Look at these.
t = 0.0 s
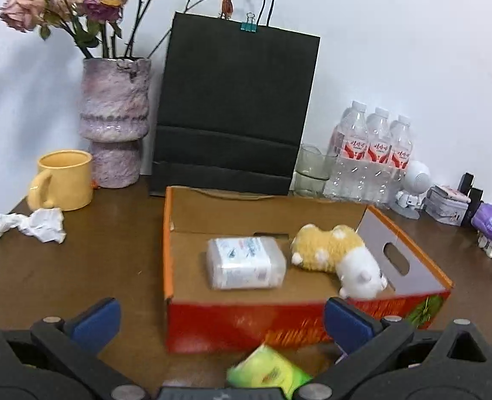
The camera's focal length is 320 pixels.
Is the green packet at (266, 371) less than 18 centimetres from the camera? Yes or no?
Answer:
No
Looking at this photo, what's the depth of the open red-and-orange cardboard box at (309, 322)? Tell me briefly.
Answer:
Maybe 27.5 centimetres.
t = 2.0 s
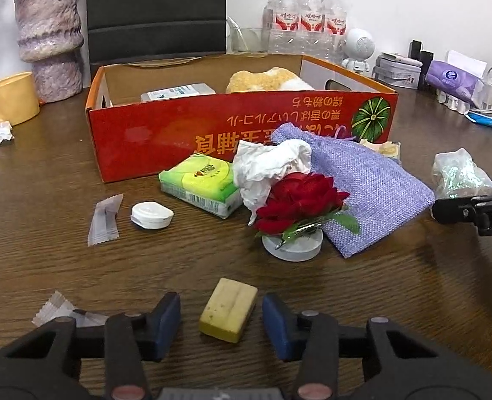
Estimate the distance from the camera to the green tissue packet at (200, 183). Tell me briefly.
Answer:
Estimated at 23.9 centimetres.
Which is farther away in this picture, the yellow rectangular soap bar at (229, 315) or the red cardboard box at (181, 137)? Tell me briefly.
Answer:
The red cardboard box sits farther back.
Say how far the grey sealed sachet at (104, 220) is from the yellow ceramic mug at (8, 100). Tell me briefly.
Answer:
Approximately 38.3 centimetres.
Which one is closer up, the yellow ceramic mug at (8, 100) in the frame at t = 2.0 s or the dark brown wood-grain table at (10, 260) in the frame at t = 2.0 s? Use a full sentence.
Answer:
It looks like the dark brown wood-grain table is nearer.
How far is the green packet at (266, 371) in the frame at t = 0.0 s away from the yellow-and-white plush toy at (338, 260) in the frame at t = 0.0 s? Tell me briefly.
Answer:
Roughly 20.2 centimetres.
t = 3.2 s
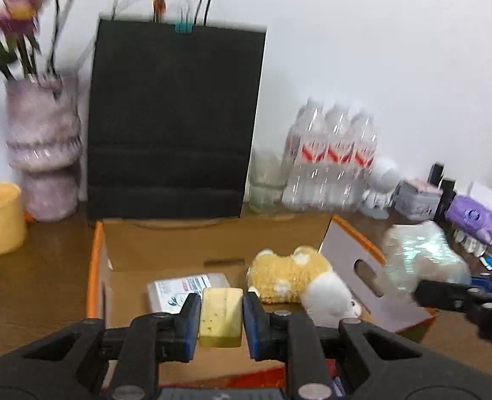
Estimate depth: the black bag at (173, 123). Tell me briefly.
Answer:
The black bag at (173, 123) sits about 46.3 centimetres away.
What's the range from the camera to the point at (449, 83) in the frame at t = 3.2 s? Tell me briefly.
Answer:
Looks like 69.1 centimetres.
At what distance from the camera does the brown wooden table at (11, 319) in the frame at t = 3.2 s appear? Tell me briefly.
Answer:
Roughly 26.3 centimetres from the viewpoint.
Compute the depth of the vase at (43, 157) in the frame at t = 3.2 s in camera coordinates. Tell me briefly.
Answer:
Maybe 41.2 centimetres.
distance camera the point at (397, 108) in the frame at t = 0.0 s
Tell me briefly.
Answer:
Estimated at 68.3 centimetres.
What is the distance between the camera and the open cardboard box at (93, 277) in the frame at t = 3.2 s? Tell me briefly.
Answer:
The depth is 25.8 centimetres.
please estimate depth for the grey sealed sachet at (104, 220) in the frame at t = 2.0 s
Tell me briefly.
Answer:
I'd estimate 21.5 centimetres.
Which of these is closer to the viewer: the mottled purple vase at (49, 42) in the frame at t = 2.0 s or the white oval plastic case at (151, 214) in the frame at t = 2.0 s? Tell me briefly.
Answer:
The white oval plastic case is nearer the lens.
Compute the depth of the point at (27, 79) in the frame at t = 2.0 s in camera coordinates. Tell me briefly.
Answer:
Around 41.4 centimetres.
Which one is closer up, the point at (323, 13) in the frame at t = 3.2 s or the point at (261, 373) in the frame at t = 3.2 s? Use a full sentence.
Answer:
The nearer one is the point at (261, 373) in the frame at t = 3.2 s.
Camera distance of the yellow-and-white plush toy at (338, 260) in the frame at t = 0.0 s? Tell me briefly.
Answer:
Maybe 40.6 centimetres.
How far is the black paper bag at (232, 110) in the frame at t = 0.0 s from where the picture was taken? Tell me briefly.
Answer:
53.7 centimetres from the camera.
